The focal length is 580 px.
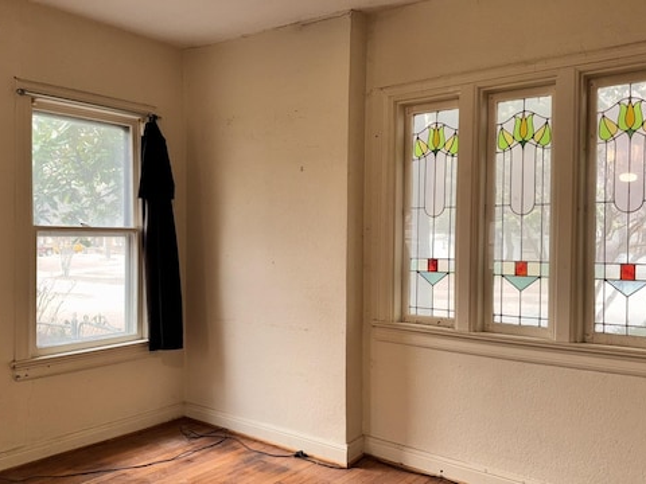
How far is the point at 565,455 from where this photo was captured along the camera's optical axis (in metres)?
2.72

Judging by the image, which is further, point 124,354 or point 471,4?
point 124,354

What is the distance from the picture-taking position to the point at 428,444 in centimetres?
311

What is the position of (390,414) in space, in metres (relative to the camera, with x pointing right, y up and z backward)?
(0.37, -0.96, -3.23)

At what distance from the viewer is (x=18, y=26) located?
295 centimetres

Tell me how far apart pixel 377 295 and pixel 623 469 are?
1.38 m

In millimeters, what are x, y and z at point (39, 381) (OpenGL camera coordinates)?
(-1555, -765, -3079)

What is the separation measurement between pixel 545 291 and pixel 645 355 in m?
0.49

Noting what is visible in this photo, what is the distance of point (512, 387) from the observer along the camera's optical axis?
2855 millimetres

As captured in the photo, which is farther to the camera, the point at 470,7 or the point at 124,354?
the point at 124,354

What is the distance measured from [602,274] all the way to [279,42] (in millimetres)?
2158

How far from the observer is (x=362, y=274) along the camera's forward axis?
10.8 ft

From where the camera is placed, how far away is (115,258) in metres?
3.52

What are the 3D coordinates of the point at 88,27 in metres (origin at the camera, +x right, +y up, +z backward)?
(-1.37, 1.25, -3.28)

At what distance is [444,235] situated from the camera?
3.11 m

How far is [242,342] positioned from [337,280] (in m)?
0.84

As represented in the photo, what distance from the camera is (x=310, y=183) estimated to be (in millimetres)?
3334

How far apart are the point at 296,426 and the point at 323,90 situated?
1.95 metres

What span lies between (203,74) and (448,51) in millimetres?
1627

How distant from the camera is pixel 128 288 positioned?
3604 millimetres
